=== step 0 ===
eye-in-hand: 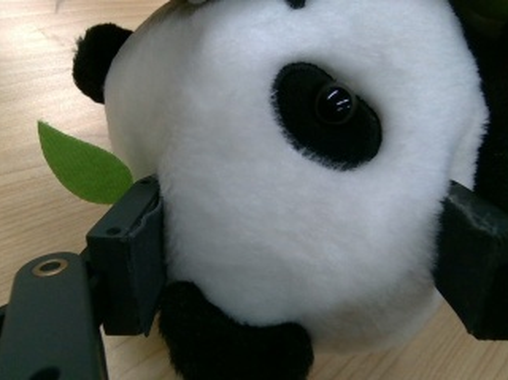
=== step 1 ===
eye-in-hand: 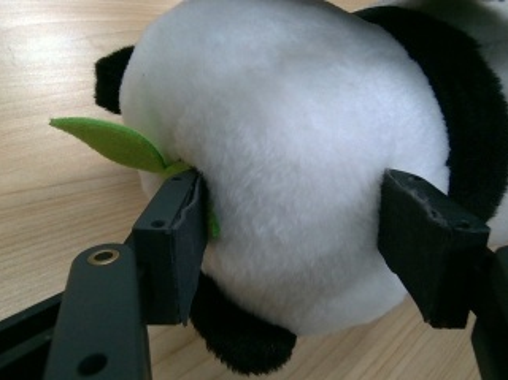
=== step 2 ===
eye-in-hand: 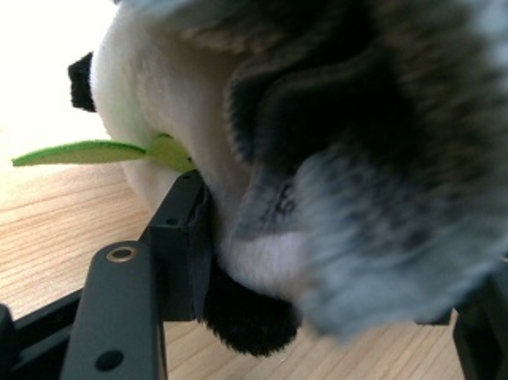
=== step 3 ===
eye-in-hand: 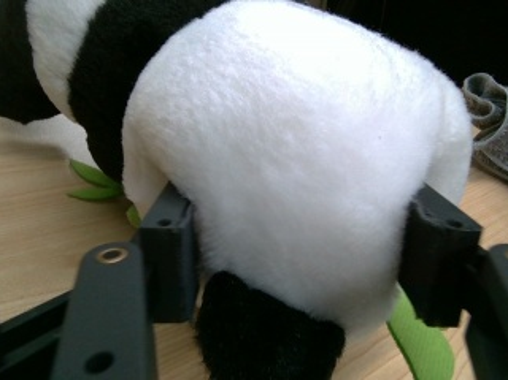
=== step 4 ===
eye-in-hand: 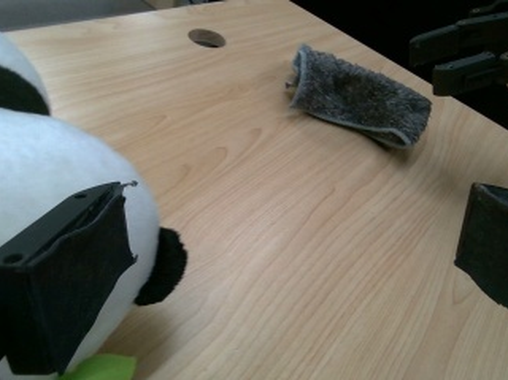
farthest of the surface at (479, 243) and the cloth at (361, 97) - The cloth at (361, 97)
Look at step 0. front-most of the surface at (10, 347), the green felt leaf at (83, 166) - The surface at (10, 347)
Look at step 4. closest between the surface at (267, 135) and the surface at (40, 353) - The surface at (40, 353)
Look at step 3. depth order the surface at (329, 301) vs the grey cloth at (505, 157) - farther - The grey cloth at (505, 157)
